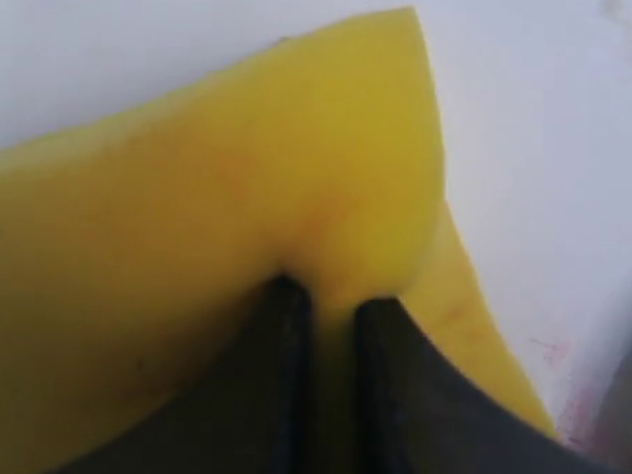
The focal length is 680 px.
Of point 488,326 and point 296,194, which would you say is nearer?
point 296,194

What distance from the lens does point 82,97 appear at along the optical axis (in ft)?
0.563

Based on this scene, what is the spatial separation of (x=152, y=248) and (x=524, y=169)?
82 mm

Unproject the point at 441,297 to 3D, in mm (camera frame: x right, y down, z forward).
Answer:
(25, 12, 138)

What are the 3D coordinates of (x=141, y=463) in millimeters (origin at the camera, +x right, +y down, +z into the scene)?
(-15, 20, 63)

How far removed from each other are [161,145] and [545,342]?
0.306ft

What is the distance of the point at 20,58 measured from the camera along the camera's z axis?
0.175m

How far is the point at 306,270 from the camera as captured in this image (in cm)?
12.2

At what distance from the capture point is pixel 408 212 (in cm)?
12.9

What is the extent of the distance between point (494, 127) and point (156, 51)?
0.084 meters

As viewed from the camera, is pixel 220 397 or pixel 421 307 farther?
pixel 421 307

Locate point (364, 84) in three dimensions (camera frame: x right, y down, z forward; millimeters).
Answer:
(9, -30, 130)

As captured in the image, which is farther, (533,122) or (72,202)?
(533,122)

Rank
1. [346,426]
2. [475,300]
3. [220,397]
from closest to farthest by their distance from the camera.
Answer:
1. [220,397]
2. [346,426]
3. [475,300]

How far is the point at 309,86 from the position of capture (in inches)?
5.00

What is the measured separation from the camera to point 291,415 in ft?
0.261

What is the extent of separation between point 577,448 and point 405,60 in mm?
89

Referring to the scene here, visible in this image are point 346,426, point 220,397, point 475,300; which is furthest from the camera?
point 475,300

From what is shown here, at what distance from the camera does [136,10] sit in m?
0.166

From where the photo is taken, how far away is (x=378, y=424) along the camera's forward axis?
80 mm

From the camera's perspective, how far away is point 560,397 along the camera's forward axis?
15.3 cm

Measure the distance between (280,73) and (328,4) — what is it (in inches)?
1.46

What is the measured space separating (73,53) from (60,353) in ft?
0.267
